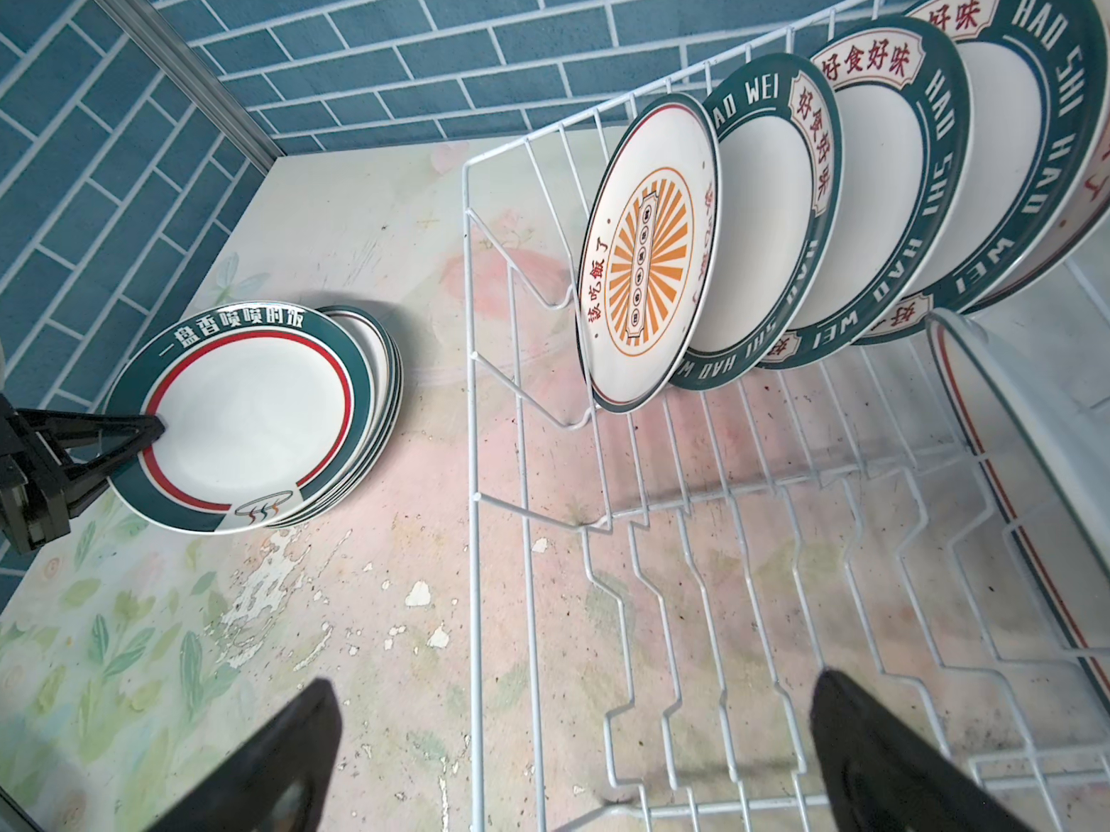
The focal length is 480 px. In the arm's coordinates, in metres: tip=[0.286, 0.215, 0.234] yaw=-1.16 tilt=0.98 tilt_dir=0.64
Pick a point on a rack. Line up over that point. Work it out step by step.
Rack: pixel (787, 532)
Going straight down, the gripper lands at: (686, 693)
Error right in the image ≈ 0.072 m
Error up in the image ≈ 0.084 m
Image right, in the arm's axes = (cos(yaw), sin(yaw)) = (cos(-1.16), sin(-1.16)) = (0.399, -0.917)
Image up, in the arm's axes = (-sin(yaw), cos(yaw)) = (0.917, 0.399)
Move = error right × image right + error up × image up = 0.072 × (0.399, -0.917) + 0.084 × (0.917, 0.399) = (0.106, -0.033) m
New position = tip + move = (0.286, 0.215) + (0.106, -0.033) = (0.392, 0.182) m
Length of the move = √(0.106² + (-0.033)²) = 0.111 m
Lined up already (within 0.02 m)? 0.111 ≥ 0.02, so no
